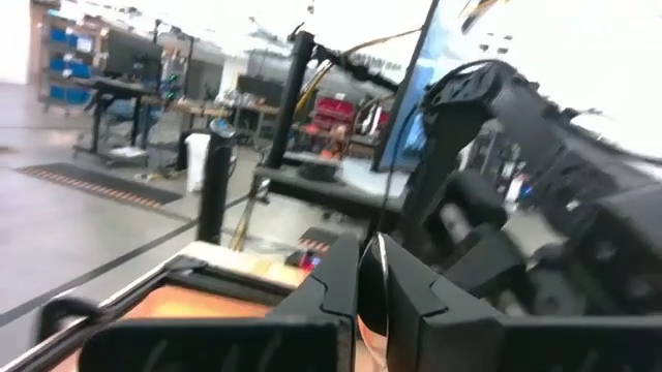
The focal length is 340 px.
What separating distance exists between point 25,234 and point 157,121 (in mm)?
2748

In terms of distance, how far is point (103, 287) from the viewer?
71.40 inches

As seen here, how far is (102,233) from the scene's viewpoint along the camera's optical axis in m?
2.382

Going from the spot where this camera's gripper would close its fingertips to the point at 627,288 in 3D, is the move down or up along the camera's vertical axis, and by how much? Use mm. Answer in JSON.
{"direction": "down", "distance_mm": 28}

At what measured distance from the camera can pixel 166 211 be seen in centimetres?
297.8

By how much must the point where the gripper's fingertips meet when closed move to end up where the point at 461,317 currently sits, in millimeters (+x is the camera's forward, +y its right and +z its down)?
(-52, 12, 3)

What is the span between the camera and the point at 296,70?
931mm

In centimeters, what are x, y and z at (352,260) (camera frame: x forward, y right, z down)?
(8.3, 0.5, 1.8)

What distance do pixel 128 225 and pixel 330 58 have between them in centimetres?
236.2

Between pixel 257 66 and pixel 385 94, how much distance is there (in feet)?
15.469

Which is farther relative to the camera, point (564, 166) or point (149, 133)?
point (149, 133)

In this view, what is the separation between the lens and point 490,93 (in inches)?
13.88

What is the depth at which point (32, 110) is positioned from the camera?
14.224 feet

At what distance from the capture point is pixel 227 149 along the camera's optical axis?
1805 millimetres

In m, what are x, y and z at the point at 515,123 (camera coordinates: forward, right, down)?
(0.314, 0.171, -0.062)

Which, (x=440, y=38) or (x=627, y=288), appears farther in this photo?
(x=440, y=38)

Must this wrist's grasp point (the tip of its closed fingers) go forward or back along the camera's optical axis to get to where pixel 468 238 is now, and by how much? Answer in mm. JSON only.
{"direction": "forward", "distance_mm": 84}

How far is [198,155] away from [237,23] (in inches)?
107.53

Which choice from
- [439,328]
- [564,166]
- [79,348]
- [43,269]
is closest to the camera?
[439,328]

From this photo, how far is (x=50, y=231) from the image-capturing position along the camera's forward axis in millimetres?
2220

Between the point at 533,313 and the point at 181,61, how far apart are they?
18.642ft

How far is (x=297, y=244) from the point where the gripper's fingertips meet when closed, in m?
2.913

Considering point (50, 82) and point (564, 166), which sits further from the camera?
point (50, 82)

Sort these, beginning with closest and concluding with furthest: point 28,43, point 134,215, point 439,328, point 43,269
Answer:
point 439,328
point 43,269
point 134,215
point 28,43

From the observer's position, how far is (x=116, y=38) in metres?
3.574

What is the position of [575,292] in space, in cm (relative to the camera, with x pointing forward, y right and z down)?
(17.0, 12.4, 5.3)

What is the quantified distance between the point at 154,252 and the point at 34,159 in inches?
86.90
